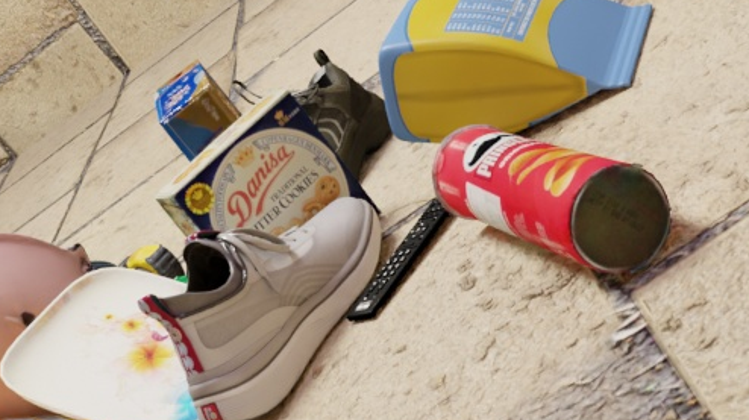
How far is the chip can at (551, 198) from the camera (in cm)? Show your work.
Edges: (433, 169), (669, 231)
Physical span across the view ≈ 16.5 cm
Span in the image = sqrt((669 - 433)^2 + (231 - 169)^2) = 244 px
Focal length ≈ 1390 px
Depth = focal length * physical span / span in the image = 1390 * 16.5 / 244 = 94.0 cm
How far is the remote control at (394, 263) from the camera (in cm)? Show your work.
Edges: (442, 204), (353, 322)
Physical span across the view ≈ 11.6 cm
Span in the image = sqrt((442 - 353)^2 + (322 - 204)^2) = 148 px
Depth = focal length * physical span / span in the image = 1390 * 11.6 / 148 = 108.9 cm
